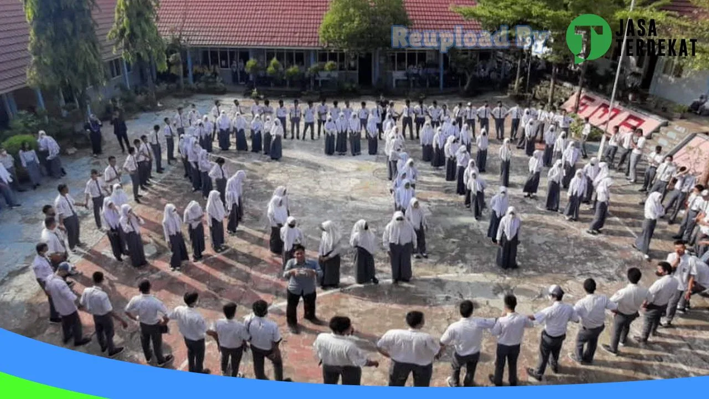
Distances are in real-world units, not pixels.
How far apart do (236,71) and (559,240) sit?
55.6ft

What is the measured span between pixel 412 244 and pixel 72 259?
230 inches

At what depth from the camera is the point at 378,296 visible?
8164 millimetres

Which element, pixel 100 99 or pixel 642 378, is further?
pixel 100 99

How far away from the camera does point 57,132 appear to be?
14695 mm

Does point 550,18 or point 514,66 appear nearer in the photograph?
point 550,18

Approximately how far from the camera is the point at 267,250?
9.55 meters

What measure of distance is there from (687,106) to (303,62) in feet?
47.2

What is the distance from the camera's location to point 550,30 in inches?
649

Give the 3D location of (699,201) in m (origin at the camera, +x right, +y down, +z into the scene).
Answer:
(6.07, 0.03, 9.44)

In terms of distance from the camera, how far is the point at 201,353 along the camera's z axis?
20.0 feet

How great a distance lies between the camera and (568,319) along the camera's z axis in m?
6.01

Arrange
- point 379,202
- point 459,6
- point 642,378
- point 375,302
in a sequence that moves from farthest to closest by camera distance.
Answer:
point 459,6 > point 379,202 > point 375,302 > point 642,378

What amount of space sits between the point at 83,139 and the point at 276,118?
569 cm

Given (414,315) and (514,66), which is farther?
(514,66)

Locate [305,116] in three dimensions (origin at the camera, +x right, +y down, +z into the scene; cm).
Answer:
(-142, -241, 1559)

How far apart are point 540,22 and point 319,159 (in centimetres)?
823

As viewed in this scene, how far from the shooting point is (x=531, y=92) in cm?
2077

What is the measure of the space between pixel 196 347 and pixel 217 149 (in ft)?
31.5

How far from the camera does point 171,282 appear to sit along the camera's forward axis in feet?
27.9

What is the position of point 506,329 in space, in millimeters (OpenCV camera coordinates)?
(1629, 1391, 5746)

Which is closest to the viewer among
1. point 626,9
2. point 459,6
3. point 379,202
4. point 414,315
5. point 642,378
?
point 414,315

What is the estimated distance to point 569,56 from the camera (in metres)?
16.8
